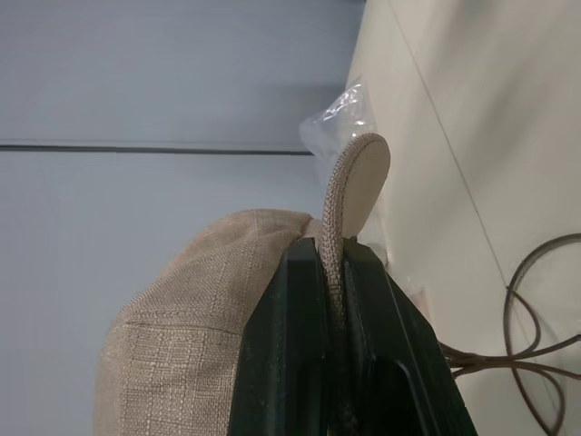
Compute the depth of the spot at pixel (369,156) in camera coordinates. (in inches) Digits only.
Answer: 4
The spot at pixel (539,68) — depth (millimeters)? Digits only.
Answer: 257
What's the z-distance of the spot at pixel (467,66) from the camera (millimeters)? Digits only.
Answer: 352
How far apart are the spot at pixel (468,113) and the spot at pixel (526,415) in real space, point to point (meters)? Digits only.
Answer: 0.27
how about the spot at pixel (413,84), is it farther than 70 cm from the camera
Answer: No.
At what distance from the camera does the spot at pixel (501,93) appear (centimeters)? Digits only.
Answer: 30
